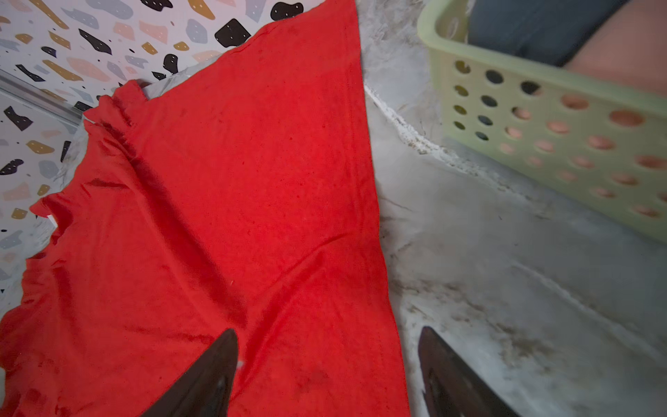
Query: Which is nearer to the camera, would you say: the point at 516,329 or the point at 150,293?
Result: The point at 516,329
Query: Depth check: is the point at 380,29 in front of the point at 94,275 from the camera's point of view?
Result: Yes
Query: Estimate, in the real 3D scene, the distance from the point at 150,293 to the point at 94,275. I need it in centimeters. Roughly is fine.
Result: 13 cm
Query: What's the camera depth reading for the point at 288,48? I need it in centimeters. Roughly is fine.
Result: 29 cm
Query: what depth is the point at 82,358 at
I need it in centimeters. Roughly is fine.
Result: 27 cm
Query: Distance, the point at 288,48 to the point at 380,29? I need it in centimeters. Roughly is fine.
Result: 11 cm
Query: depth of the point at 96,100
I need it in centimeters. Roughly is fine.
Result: 53 cm
